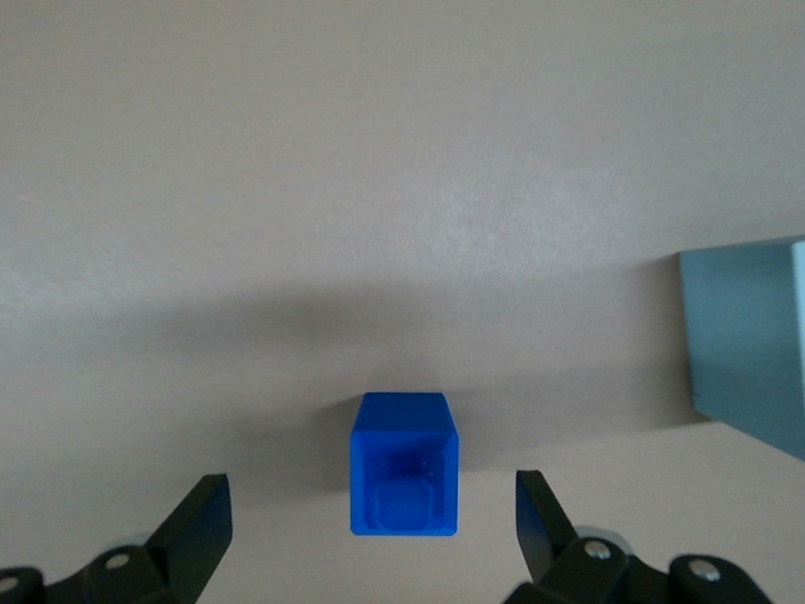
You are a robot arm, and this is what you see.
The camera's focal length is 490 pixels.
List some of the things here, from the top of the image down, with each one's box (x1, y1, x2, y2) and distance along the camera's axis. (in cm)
- light blue box: [680, 235, 805, 461]; 21.5 cm
- blue plastic box: [350, 393, 459, 536]; 20.4 cm

